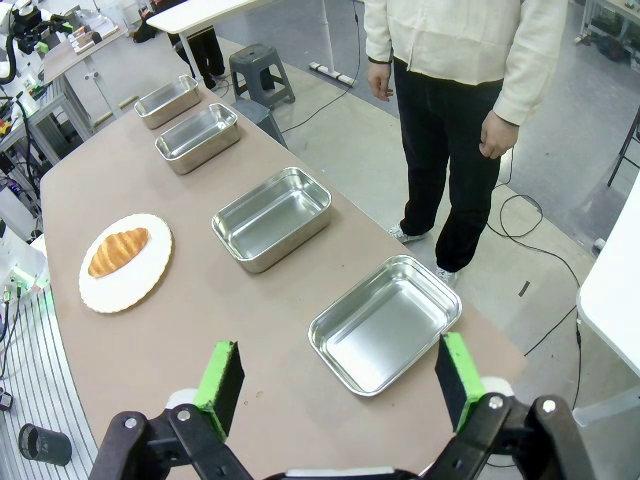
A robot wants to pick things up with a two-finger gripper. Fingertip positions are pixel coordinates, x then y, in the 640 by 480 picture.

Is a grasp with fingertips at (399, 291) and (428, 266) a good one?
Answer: Yes

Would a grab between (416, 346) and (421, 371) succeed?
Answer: Yes

